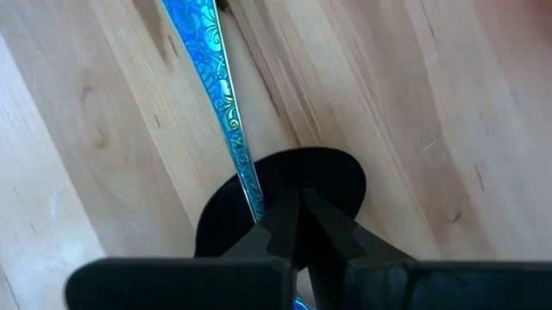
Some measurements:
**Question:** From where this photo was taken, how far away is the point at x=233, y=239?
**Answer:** 0.110 meters

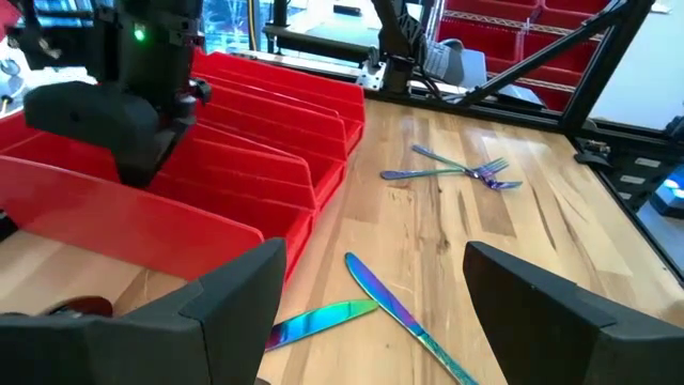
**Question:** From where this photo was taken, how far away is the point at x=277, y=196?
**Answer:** 0.369 meters

